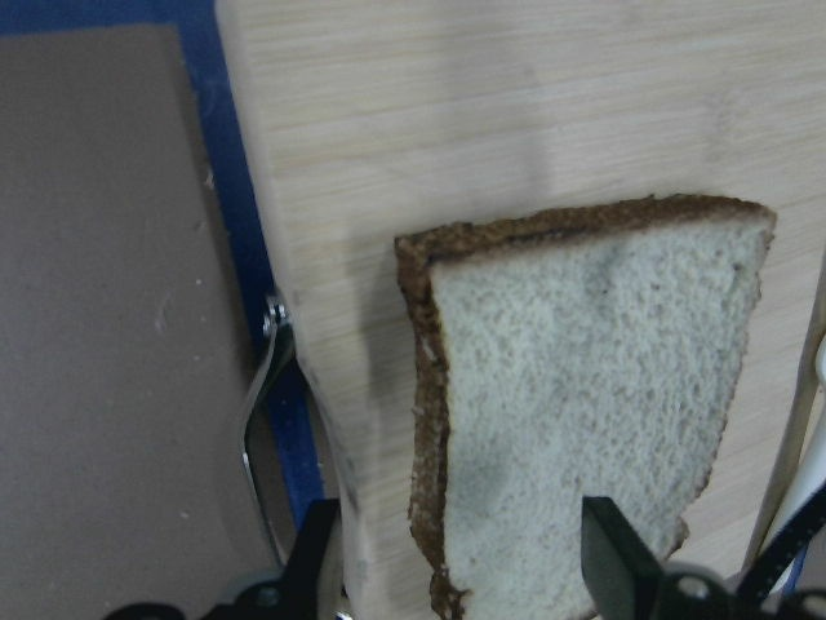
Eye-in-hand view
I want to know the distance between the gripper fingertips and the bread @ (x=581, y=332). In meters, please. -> 0.061
